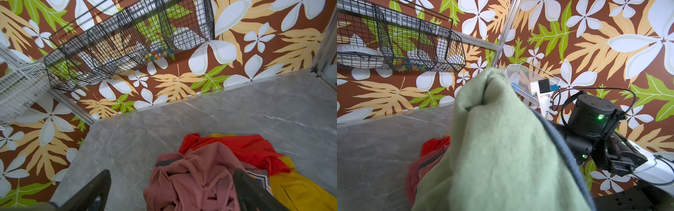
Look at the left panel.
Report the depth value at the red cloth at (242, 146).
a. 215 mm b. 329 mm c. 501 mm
b
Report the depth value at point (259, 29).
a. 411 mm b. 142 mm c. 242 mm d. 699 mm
a
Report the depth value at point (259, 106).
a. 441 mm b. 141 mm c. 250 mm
a
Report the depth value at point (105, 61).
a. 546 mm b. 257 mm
a
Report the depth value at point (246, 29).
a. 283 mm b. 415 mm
b
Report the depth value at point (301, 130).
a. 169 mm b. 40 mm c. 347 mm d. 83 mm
c
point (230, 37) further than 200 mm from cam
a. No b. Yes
b
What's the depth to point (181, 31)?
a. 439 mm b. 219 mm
a
